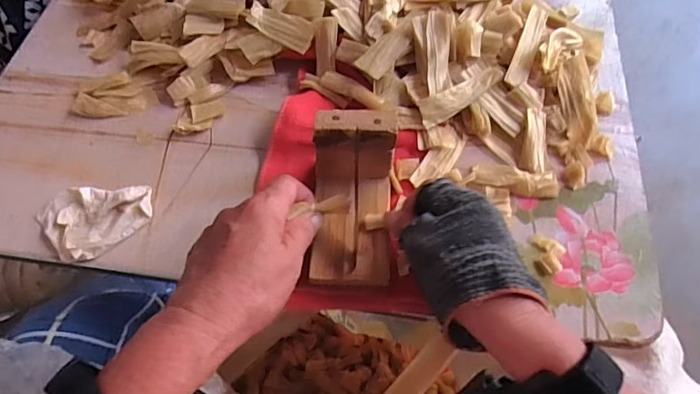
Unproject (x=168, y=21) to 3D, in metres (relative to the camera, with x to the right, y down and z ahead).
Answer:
(-0.177, -0.172, 0.474)

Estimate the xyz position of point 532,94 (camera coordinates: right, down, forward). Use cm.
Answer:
(16.5, -9.2, 43.5)

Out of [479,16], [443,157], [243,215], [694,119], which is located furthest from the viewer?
[694,119]

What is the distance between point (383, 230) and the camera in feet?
1.21

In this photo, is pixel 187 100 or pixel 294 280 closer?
pixel 294 280

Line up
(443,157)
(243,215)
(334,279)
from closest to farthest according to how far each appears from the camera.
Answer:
(243,215) < (334,279) < (443,157)

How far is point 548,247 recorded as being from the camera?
381mm

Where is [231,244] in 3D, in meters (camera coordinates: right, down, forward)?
(-0.070, 0.028, 0.286)

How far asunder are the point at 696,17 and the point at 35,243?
136.6 centimetres

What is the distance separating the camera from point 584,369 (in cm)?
25.6

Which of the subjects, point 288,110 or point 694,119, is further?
point 694,119

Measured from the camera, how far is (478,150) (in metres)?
0.43

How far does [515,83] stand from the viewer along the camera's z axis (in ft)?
1.43

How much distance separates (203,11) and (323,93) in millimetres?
145

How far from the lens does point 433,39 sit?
17.01 inches

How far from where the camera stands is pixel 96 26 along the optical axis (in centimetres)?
49.6

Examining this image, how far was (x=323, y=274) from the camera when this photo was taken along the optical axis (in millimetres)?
355

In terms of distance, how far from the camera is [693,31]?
111.1 centimetres

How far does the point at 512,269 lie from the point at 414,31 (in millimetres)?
244

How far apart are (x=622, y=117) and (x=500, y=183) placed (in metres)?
0.15

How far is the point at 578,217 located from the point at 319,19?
287 mm

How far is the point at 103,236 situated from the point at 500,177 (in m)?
0.32

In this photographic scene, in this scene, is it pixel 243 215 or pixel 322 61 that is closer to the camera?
pixel 243 215
